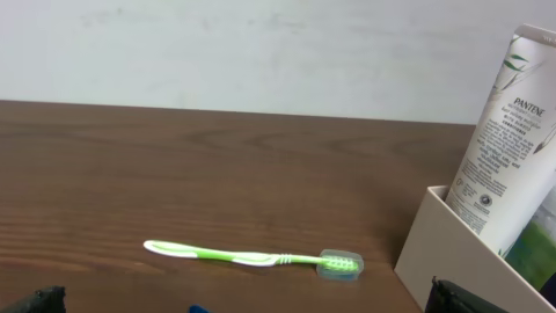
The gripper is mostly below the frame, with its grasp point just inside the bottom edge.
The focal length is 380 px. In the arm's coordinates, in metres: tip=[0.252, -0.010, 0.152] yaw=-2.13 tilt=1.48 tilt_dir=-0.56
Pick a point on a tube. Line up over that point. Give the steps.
Tube: pixel (546, 104)
Where the gripper would land: below the image
Offset right in the image: about 0.177 m
Offset up in the image: about 0.141 m
Image right, in the arm's axes = (cos(yaw), sin(yaw)) = (cos(-2.13), sin(-2.13)) = (-0.531, -0.848)
Image up, in the arm's axes = (-sin(yaw), cos(yaw)) = (0.848, -0.531)
Move = offset right * image right + offset up * image up = 0.177 * (-0.531, -0.848) + 0.141 * (0.848, -0.531) = (0.026, -0.225) m
Target = tip + move = (0.252, -0.010) + (0.026, -0.225) = (0.278, -0.235) m
Distance to move = sqrt(0.026^2 + (-0.225)^2) = 0.226 m
Lined up already (within 0.02 m)? 0.226 >= 0.02, so no
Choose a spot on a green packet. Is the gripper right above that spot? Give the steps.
Green packet: pixel (535, 257)
Where the gripper would land: below the image
Offset right in the image: about 0.204 m
Offset up in the image: about 0.118 m
Image right, in the arm's axes = (cos(yaw), sin(yaw)) = (cos(-2.13), sin(-2.13)) = (-0.531, -0.848)
Image up, in the arm's axes = (-sin(yaw), cos(yaw)) = (0.848, -0.531)
Move = offset right * image right + offset up * image up = 0.204 * (-0.531, -0.848) + 0.118 * (0.848, -0.531) = (-0.008, -0.236) m
Target = tip + move = (0.252, -0.010) + (-0.008, -0.236) = (0.244, -0.246) m
Distance to move = sqrt((-0.008)^2 + (-0.236)^2) = 0.236 m
Lined up (within 0.02 m)? 0.236 >= 0.02, so no
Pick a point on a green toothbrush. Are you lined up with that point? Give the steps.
Green toothbrush: pixel (341, 263)
Where the gripper would land: below the image
Offset right in the image: about 0.099 m
Offset up in the image: about 0.166 m
Image right, in the arm's axes = (cos(yaw), sin(yaw)) = (cos(-2.13), sin(-2.13)) = (-0.531, -0.848)
Image up, in the arm's axes = (-sin(yaw), cos(yaw)) = (0.848, -0.531)
Move = offset right * image right + offset up * image up = 0.099 * (-0.531, -0.848) + 0.166 * (0.848, -0.531) = (0.088, -0.172) m
Target = tip + move = (0.252, -0.010) + (0.088, -0.172) = (0.340, -0.182) m
Distance to move = sqrt(0.088^2 + (-0.172)^2) = 0.193 m
Lined up (within 0.02 m)? 0.193 >= 0.02, so no
